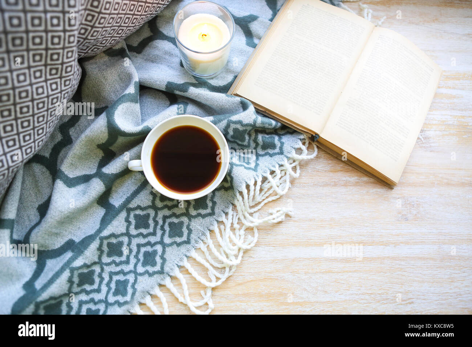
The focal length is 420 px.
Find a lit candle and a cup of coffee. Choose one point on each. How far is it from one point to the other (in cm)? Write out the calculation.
Lit candle: pixel (204, 42), depth: about 49.1 cm
Cup of coffee: pixel (183, 157), depth: about 47.5 cm
Offset in the image plane: about 13.7 cm
Depth offset = 49.1 - 47.5 = 1.6 cm
Straight-line distance = sqrt(offset in the image plane^2 + depth offset^2) = sqrt(13.7^2 + 1.6^2) = 13.8 cm
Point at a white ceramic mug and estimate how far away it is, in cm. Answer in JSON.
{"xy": [161, 131], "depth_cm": 47.4}
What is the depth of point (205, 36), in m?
0.49
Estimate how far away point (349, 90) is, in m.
0.51
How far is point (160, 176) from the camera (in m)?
0.47
